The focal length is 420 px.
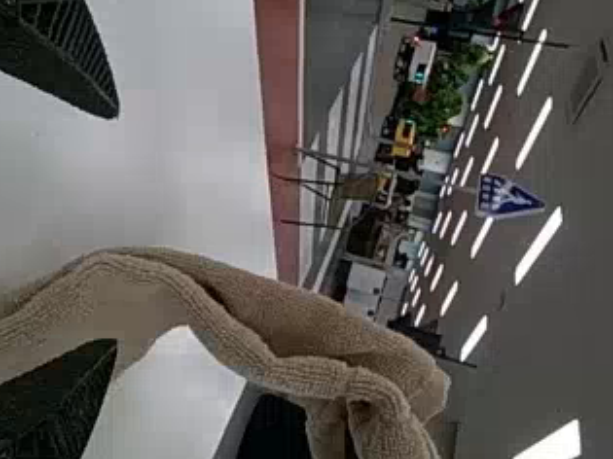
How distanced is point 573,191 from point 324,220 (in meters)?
2.79

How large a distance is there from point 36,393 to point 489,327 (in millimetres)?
6558

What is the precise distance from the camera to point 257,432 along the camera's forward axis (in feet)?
14.61

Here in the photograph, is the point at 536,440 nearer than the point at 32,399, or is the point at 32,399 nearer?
the point at 32,399

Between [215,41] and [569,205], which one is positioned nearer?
[215,41]

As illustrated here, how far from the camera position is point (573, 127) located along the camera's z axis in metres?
5.08

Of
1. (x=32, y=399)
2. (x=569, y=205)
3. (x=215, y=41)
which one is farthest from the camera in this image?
(x=569, y=205)

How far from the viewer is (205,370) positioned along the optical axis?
1.769ft

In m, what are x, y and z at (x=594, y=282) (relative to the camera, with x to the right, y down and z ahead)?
(2.536, 0.472, 3.803)

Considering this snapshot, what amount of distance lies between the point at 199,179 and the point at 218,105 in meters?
0.07

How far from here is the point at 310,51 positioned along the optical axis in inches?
128.57

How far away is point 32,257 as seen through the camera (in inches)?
8.90

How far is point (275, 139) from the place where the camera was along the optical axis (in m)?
3.17

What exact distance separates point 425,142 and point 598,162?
467.8 cm

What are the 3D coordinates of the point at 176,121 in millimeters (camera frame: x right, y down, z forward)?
(-104, -86, 329)

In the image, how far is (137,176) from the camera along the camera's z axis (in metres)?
0.30

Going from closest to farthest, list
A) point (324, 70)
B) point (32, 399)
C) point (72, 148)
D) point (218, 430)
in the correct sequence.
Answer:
point (32, 399) → point (72, 148) → point (218, 430) → point (324, 70)

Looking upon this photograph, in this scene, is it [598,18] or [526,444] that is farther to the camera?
[598,18]

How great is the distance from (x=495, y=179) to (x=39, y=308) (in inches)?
144.80

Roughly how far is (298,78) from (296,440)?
3571mm

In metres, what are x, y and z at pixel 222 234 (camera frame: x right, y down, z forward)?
(-0.096, 0.005, 0.478)

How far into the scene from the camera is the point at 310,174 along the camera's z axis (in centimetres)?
420.2

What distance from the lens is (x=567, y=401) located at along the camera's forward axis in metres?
3.79
